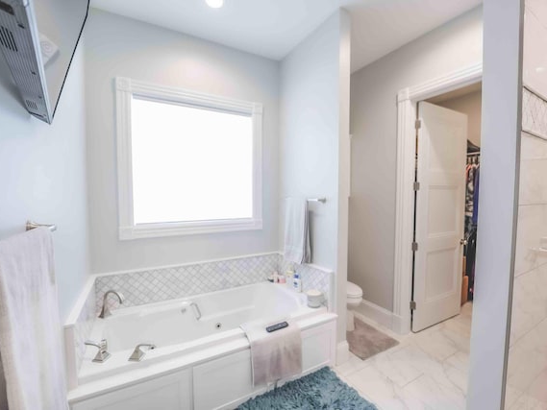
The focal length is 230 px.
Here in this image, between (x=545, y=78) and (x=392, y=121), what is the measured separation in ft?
5.05

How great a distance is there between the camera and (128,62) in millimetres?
1891

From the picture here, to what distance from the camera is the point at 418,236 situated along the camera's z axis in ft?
7.53

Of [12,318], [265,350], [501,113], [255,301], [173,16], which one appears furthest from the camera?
[255,301]

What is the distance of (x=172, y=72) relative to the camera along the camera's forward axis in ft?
6.69

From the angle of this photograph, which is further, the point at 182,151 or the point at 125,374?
the point at 182,151

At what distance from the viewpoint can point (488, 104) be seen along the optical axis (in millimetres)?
824

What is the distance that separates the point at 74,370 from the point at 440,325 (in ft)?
10.1

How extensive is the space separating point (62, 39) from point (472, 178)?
3.80 meters

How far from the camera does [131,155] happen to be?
6.28 feet

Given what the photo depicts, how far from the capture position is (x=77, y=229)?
4.78ft

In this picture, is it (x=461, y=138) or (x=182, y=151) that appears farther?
(x=461, y=138)

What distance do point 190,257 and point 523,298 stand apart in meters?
2.14

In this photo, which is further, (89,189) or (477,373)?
(89,189)

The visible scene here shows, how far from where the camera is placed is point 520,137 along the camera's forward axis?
30.4 inches

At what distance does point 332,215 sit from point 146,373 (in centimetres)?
160

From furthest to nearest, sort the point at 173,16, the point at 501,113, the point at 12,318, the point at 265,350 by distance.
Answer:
the point at 173,16 > the point at 265,350 > the point at 501,113 > the point at 12,318

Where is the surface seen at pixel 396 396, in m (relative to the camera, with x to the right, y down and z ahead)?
(0.85, 1.32, 1.62)

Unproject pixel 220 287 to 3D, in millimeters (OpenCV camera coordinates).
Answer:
(-521, 814, 2279)

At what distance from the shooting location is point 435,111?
91.6 inches

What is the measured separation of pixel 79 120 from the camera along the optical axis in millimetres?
1571

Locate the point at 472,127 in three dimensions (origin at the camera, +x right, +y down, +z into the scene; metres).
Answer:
(2.63, -1.03, 3.12)

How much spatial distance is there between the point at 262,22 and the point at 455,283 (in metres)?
3.25
